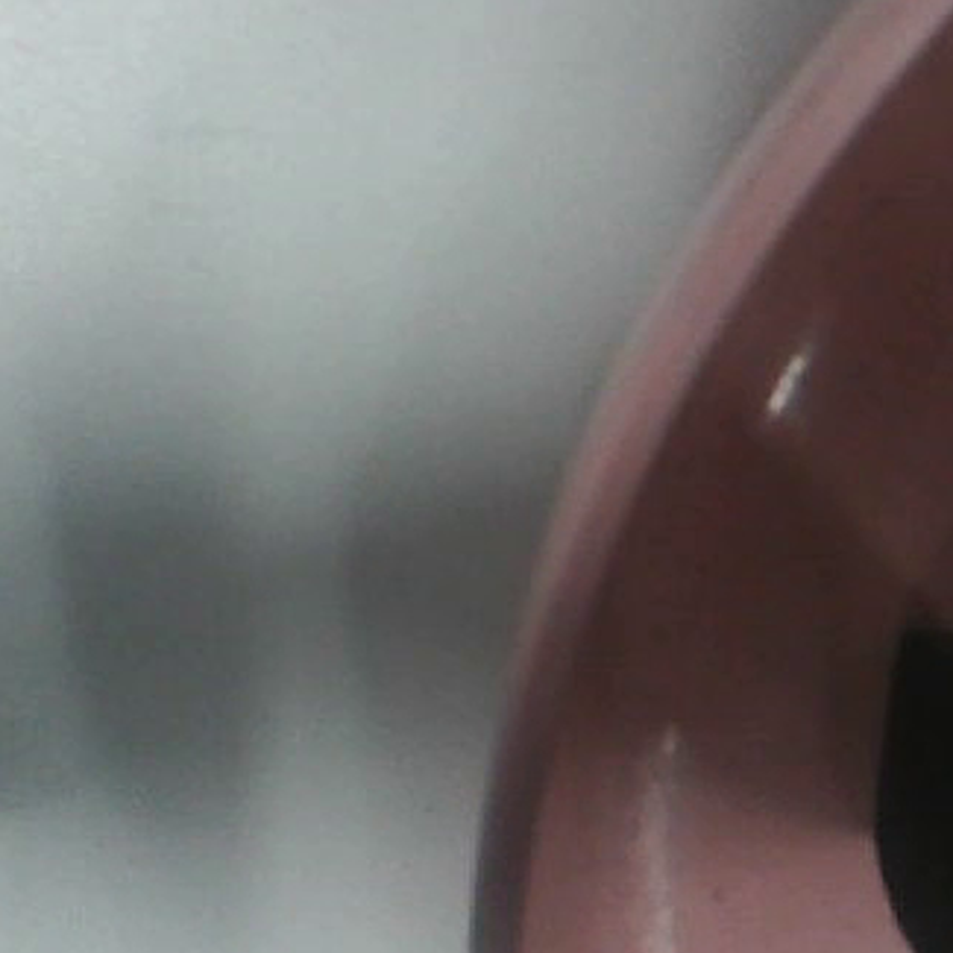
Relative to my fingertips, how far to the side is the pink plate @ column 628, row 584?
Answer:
1.4 cm to the right
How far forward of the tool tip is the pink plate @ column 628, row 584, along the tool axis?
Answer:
About 0.7 cm
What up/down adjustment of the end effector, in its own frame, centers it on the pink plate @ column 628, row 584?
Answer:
2.2 cm up
